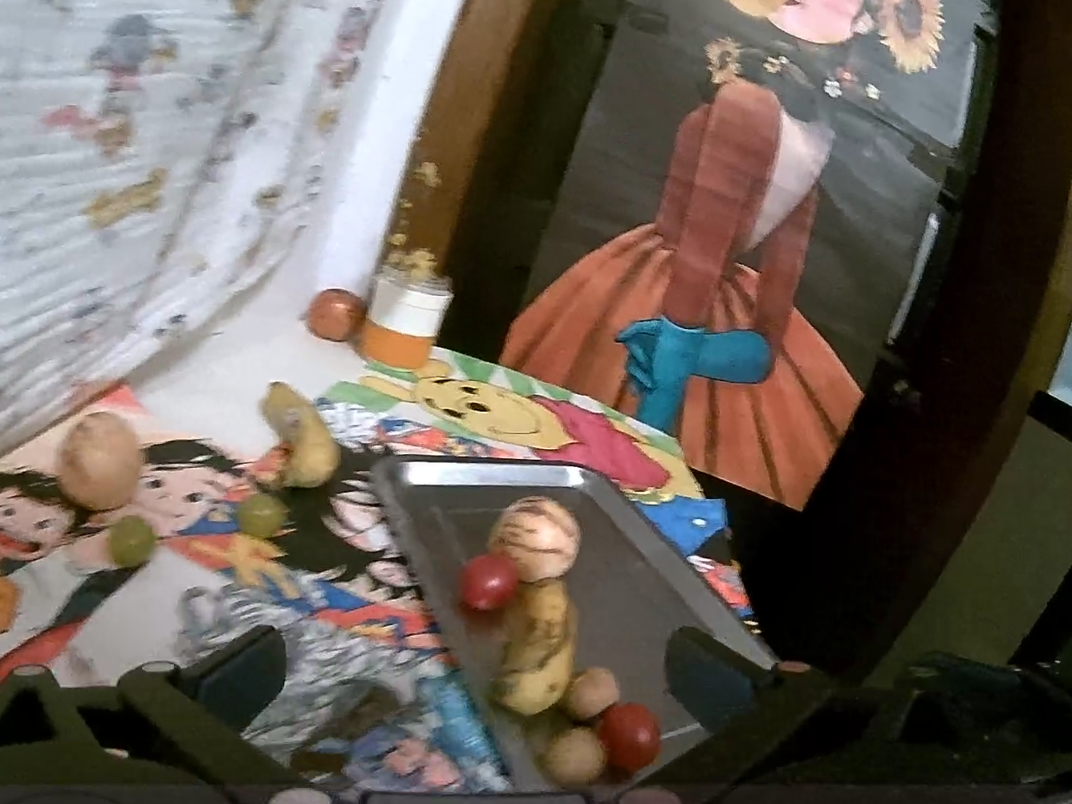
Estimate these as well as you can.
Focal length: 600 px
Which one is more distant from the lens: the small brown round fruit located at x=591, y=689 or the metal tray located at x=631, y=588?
the metal tray
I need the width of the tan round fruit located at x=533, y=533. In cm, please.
5.0 centimetres
